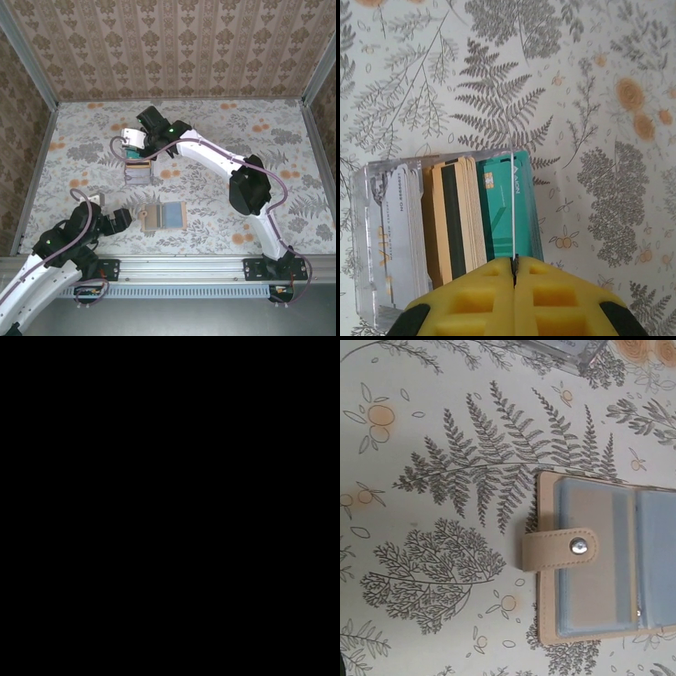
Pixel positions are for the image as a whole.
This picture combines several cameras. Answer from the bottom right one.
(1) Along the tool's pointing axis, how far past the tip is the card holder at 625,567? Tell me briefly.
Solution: 0.131 m along the approach axis.
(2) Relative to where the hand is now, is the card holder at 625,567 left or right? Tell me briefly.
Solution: Right!
